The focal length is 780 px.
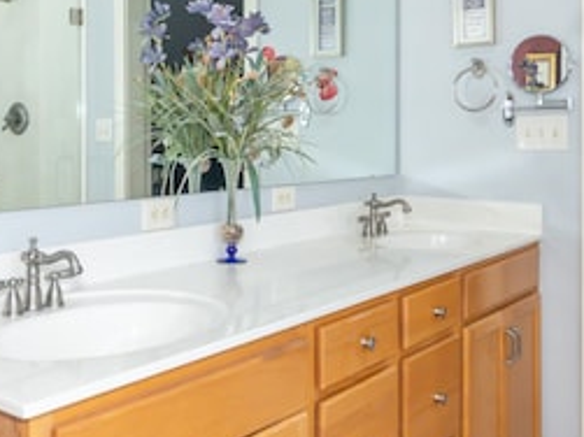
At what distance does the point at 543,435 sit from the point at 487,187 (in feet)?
2.81

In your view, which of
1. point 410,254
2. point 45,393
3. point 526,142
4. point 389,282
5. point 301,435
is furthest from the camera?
point 526,142

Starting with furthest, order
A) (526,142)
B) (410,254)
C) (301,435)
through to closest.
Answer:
(526,142) > (410,254) > (301,435)

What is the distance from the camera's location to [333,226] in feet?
8.47

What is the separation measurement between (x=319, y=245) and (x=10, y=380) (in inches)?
56.0

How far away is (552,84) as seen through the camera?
8.52 ft

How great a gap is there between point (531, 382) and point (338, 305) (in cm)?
129

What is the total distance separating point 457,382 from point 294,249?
0.57m

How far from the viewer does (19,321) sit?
142 centimetres

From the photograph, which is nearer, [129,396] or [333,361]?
[129,396]

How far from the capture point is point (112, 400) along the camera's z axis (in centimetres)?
112

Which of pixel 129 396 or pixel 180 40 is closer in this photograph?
pixel 129 396

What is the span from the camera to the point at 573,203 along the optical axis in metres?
2.63

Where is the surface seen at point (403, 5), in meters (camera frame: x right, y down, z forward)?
(0.41, -0.79, 2.92)

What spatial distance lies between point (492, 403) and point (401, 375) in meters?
0.60

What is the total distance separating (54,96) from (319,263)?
2.59 feet

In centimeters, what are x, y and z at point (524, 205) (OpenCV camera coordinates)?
(77, -5, 271)

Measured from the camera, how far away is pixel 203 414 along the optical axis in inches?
50.4

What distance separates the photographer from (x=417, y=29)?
289cm

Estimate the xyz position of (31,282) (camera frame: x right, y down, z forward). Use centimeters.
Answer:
(-51, 12, 149)

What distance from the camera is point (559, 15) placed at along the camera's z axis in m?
2.60

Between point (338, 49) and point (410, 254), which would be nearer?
point (410, 254)

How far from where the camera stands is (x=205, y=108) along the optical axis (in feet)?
6.67
